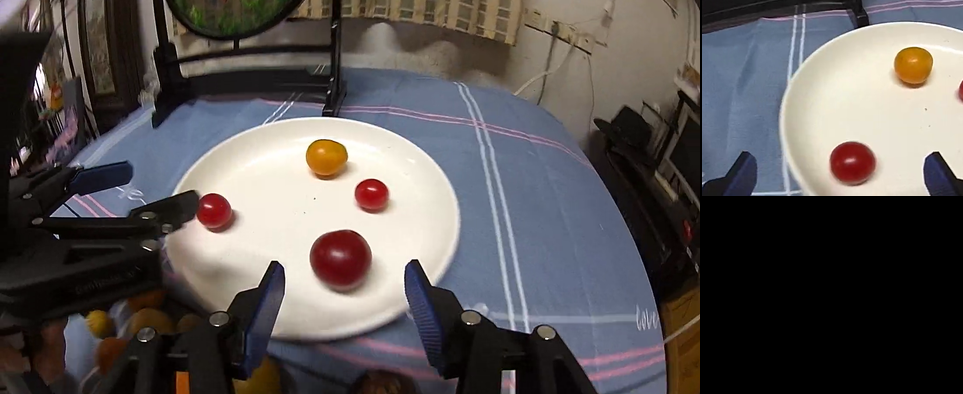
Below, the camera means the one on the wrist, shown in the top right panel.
Could a parallel gripper set to 4.9 cm close around the red tomato located at 853,162? Yes.
